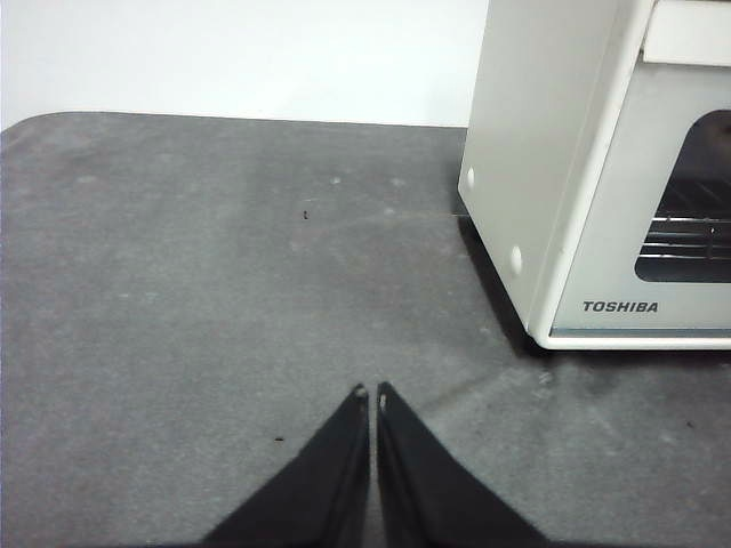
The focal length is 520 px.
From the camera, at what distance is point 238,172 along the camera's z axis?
1.730 feet

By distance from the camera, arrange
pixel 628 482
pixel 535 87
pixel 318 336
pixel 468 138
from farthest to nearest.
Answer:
pixel 468 138, pixel 318 336, pixel 535 87, pixel 628 482

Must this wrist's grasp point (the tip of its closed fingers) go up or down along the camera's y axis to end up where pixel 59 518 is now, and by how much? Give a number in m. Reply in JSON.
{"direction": "down", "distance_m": 0.070}

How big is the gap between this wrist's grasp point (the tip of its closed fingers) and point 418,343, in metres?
0.199

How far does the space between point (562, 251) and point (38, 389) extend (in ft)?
0.900

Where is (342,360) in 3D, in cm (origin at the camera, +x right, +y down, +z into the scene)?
(-1.9, 5.0, 30.3)

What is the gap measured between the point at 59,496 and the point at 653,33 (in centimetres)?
30.5

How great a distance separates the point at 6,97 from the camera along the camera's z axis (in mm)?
639

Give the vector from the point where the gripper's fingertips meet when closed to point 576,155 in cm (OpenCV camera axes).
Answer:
(8.8, -8.2, 10.6)

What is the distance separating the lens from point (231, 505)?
222 mm

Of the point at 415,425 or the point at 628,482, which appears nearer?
the point at 415,425

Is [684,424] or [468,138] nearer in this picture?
[684,424]

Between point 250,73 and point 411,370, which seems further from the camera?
point 250,73

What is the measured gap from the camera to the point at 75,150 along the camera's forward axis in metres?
0.552

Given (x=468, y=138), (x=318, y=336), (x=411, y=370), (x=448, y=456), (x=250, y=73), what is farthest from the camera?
(x=250, y=73)

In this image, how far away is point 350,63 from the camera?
649 millimetres

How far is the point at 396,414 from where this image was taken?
0.101 meters

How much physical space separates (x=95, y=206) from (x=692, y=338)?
1.493ft

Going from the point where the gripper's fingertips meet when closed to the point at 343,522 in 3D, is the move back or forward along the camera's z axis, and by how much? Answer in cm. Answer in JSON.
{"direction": "back", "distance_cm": 4.4}

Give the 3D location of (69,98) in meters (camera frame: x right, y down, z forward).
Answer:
(-0.378, -0.219, 0.646)

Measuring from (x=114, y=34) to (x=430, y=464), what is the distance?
27.12 inches

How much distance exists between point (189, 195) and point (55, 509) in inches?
12.33

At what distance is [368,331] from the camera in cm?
32.6

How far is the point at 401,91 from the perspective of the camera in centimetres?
67.3

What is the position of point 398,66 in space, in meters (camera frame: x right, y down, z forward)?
(0.030, -0.262, 0.655)

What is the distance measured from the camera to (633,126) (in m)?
0.219

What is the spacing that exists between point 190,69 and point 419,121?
29.6 centimetres
